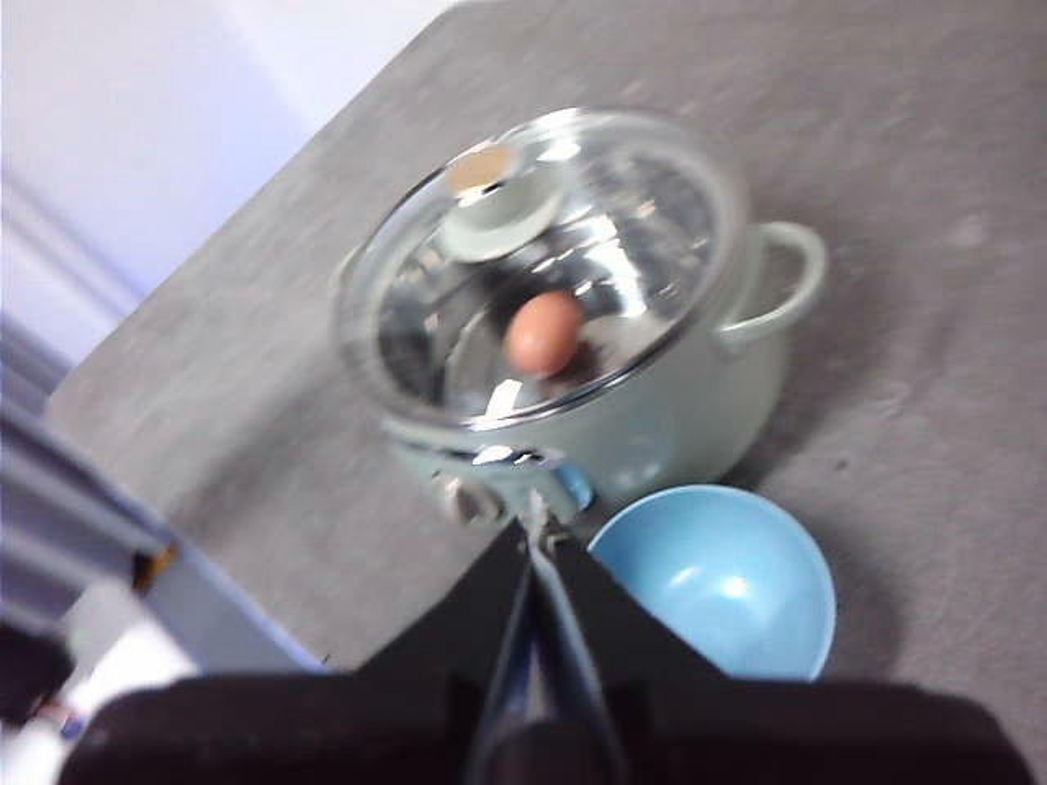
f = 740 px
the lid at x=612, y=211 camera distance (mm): 470
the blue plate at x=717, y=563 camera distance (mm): 387
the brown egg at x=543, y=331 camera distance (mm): 436
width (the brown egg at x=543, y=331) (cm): 5.5
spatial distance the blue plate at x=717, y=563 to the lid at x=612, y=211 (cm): 22.6
